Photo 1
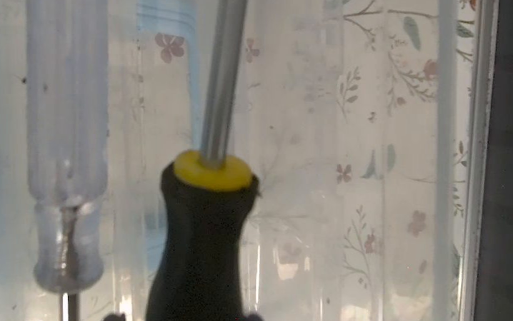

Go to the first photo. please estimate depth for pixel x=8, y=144 About 7.1 inches.
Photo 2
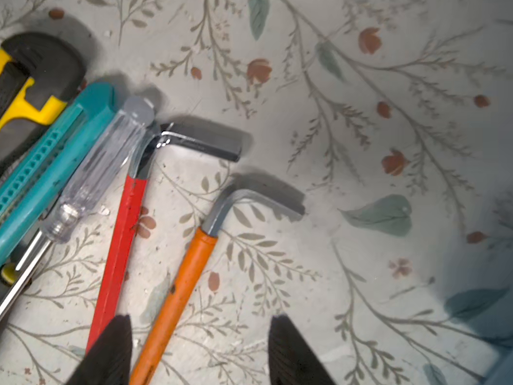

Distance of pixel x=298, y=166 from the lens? About 6.6 inches.
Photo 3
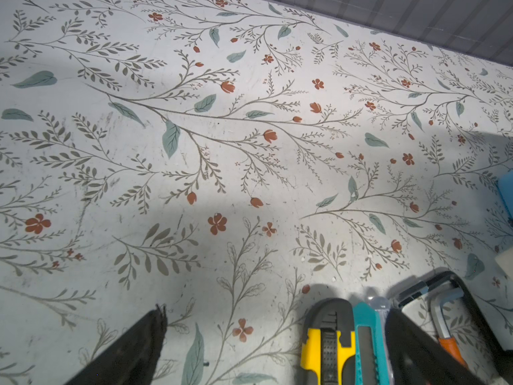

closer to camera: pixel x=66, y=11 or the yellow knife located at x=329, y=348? The yellow knife located at x=329, y=348.
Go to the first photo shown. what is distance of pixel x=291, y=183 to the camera About 10.1 inches.
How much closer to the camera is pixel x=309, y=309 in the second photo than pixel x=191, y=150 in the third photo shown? 1.5 inches.
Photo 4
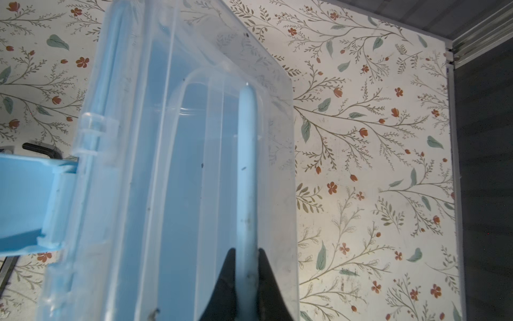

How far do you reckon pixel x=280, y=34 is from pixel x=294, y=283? About 14.0 inches.
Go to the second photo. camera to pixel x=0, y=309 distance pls About 5.8 inches.
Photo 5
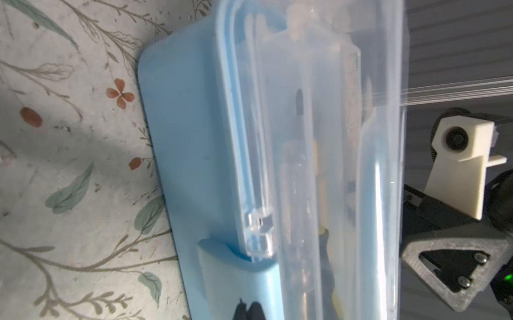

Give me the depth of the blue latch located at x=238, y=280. About 4.3 inches.
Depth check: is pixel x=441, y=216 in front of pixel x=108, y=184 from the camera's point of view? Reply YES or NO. NO.
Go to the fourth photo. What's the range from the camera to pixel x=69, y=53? About 10.1 inches.
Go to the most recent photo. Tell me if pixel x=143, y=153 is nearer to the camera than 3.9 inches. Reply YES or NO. NO.
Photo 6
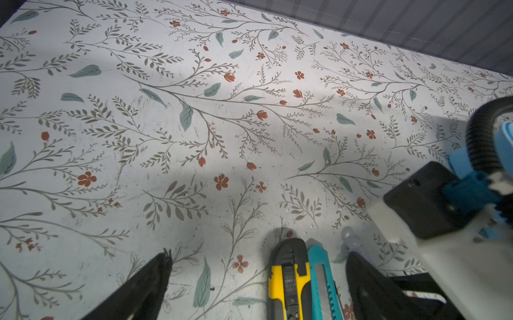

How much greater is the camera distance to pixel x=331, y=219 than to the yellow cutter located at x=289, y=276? About 1.9 inches.
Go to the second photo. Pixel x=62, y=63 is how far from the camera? About 5.1 inches.
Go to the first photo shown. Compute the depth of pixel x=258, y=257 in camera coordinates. About 10.0 inches.
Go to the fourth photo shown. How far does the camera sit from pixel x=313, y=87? About 11.7 inches.
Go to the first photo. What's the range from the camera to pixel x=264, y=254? About 10.1 inches.
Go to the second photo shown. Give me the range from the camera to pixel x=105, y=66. About 5.8 inches.
